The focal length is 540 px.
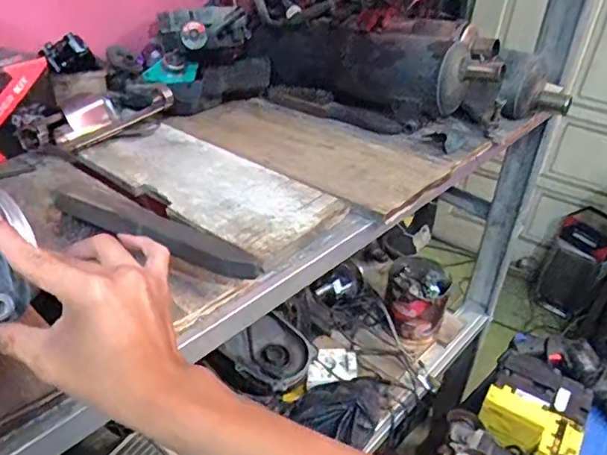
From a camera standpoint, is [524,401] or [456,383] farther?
[456,383]

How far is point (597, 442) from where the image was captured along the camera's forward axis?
3.385 ft

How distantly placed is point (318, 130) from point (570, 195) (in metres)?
1.519

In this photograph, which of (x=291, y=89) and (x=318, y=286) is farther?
(x=318, y=286)

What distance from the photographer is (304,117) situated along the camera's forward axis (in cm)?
90.8

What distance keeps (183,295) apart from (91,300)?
0.187 meters

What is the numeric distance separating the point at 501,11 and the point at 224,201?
175.6 cm

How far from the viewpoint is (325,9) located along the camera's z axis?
908 millimetres

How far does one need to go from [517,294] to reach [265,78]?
5.025ft

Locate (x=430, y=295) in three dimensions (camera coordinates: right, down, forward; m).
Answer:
(0.290, 0.155, 1.223)

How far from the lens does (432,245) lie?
2325 mm

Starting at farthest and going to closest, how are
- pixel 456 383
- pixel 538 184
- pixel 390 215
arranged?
pixel 538 184
pixel 456 383
pixel 390 215

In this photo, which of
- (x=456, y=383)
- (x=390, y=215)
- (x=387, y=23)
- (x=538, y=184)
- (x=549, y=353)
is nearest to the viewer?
(x=390, y=215)

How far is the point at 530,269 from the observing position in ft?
6.908

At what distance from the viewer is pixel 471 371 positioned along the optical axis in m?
1.507

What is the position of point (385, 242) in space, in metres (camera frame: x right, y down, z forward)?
(0.332, 0.059, 2.168)

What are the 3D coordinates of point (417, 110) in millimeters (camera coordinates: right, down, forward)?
(176, -180, 828)

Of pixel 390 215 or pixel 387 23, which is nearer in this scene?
pixel 390 215

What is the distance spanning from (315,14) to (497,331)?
1465 mm

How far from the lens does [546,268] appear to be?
2.045 m

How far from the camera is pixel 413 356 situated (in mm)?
1193

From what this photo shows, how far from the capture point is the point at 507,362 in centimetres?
112.2

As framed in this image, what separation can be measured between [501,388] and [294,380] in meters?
0.404
